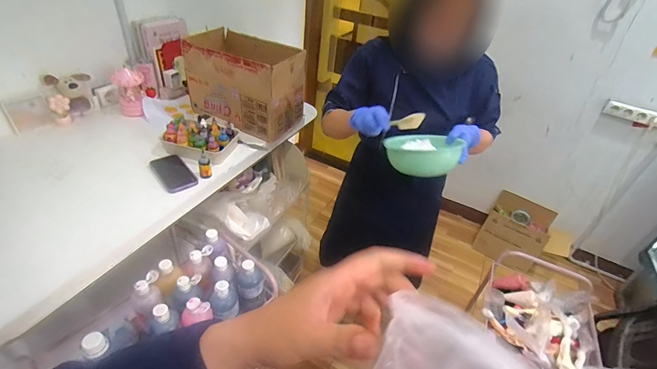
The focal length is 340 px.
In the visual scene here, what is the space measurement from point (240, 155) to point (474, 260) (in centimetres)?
150.7

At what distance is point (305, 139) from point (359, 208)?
1.166 m

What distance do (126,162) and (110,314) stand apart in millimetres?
445

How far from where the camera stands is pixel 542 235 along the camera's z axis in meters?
1.665

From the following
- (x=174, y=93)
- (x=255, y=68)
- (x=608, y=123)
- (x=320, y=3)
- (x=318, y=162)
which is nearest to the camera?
(x=255, y=68)

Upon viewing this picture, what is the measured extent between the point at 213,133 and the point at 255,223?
291mm

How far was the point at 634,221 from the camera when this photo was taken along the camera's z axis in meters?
1.603

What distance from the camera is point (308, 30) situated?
1.947m

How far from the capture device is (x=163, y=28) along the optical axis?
1.092m

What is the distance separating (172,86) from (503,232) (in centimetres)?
165.3

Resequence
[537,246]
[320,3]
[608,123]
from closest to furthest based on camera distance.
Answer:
1. [608,123]
2. [537,246]
3. [320,3]

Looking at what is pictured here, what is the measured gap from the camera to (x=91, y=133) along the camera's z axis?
101.1 centimetres

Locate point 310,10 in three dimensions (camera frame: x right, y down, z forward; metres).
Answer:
(-0.101, -0.972, 1.884)

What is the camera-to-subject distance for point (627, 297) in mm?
1579

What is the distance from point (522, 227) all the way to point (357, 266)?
168.9 cm

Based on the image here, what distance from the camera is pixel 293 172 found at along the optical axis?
1289 mm

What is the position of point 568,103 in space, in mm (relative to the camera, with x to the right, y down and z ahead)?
(1072, -362, 1511)

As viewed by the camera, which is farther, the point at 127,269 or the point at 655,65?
the point at 655,65

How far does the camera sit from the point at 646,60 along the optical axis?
4.321 ft

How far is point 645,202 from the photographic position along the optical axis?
61.29 inches

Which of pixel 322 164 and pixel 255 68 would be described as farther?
pixel 322 164

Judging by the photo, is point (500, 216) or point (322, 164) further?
point (322, 164)

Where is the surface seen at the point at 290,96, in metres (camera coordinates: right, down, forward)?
(-0.114, -0.265, 1.019)
